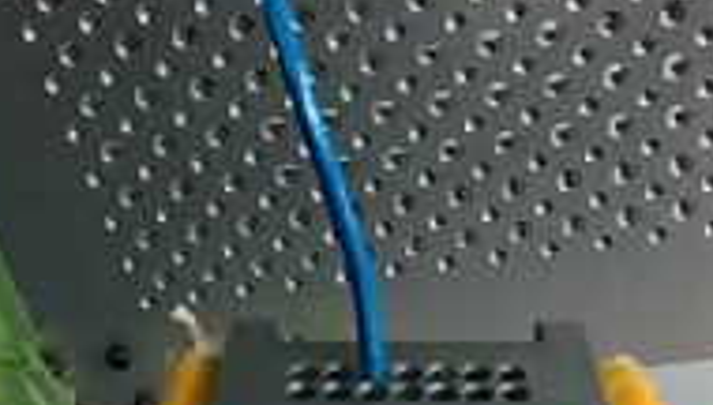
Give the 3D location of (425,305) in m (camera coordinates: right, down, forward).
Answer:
(0.028, 0.041, 0.445)

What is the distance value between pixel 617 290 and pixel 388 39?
0.456 ft

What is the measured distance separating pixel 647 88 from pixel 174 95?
0.534 feet

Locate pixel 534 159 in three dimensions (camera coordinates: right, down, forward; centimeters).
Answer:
(6.5, -1.6, 40.7)

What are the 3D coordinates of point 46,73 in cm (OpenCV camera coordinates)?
(-10.6, -4.4, 39.3)

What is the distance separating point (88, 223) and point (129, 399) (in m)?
0.093

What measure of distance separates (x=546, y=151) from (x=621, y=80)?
0.036 m

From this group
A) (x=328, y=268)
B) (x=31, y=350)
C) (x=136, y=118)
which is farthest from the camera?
(x=31, y=350)

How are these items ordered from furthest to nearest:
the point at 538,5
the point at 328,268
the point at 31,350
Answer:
the point at 31,350
the point at 328,268
the point at 538,5

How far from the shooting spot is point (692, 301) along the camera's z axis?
436 mm

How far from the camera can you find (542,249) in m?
0.426

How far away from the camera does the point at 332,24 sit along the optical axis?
14.81 inches

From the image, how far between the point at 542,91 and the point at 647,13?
44 mm

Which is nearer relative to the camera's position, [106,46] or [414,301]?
[106,46]

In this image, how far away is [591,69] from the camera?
380 mm

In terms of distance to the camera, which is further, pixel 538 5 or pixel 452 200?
pixel 452 200

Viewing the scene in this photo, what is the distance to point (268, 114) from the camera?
39.7cm

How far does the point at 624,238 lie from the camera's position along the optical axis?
42.0 centimetres

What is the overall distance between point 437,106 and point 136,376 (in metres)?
0.179

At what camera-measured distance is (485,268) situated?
43.2 centimetres

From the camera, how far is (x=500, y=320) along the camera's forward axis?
447mm

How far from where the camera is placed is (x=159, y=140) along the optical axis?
0.410 metres
